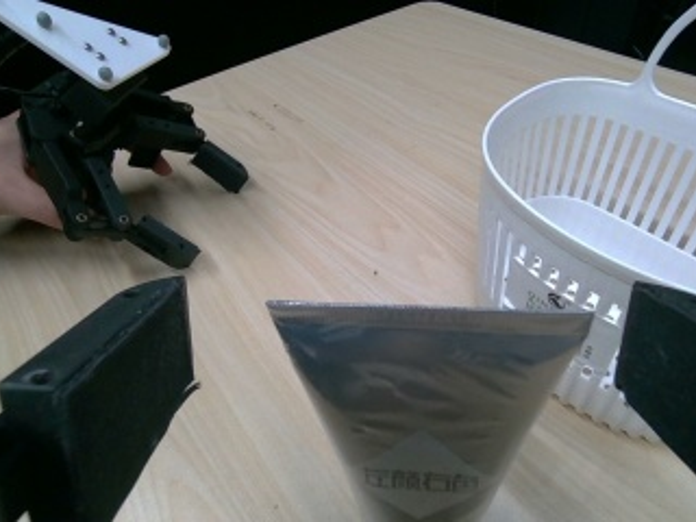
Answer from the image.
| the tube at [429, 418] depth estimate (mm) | 104 |
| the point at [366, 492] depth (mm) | 132 |
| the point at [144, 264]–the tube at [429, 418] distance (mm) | 268 |
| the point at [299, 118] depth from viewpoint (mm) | 439 |
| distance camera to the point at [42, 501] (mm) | 59 |
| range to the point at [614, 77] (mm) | 441 |
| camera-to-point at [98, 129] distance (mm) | 285 |
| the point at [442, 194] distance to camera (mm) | 341 |
